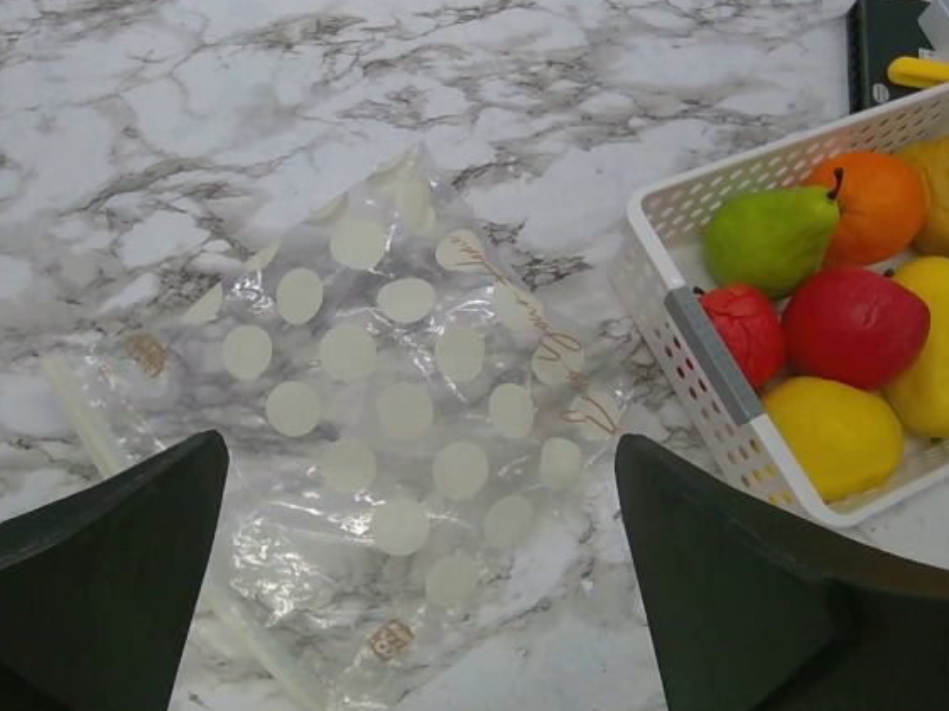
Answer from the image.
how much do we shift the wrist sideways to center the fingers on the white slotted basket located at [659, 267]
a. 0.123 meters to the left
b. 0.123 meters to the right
b
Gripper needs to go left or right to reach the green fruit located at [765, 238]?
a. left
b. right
b
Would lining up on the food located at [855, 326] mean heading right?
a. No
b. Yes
b
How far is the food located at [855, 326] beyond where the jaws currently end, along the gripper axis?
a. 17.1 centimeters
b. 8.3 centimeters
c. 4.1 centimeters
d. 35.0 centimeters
a
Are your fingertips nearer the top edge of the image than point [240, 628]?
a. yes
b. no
a
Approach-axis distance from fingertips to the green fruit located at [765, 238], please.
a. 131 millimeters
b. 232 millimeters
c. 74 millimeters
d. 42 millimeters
b
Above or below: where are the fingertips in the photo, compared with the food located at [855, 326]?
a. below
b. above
a
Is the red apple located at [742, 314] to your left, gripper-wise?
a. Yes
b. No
b
